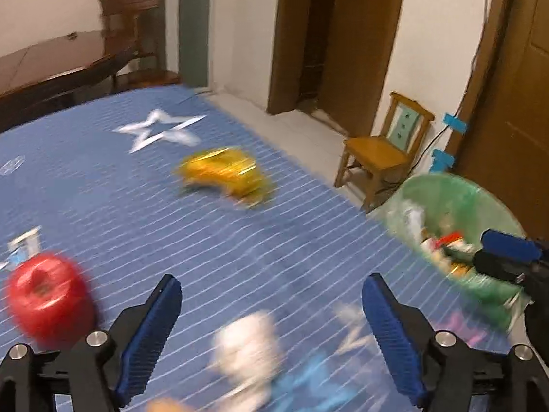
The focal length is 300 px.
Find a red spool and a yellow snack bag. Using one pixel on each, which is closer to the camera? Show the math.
Red spool: at (51, 302), depth: about 15.8 cm
Yellow snack bag: at (225, 171), depth: about 33.2 cm
Comparison: 15.8 < 33.2
Closer to the camera: red spool
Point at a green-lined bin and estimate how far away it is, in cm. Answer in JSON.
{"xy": [451, 227], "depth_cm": 47.9}
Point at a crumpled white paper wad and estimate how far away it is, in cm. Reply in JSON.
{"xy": [247, 347], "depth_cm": 18.2}
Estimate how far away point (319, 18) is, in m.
1.890
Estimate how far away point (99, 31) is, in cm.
129.9
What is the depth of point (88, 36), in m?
1.207
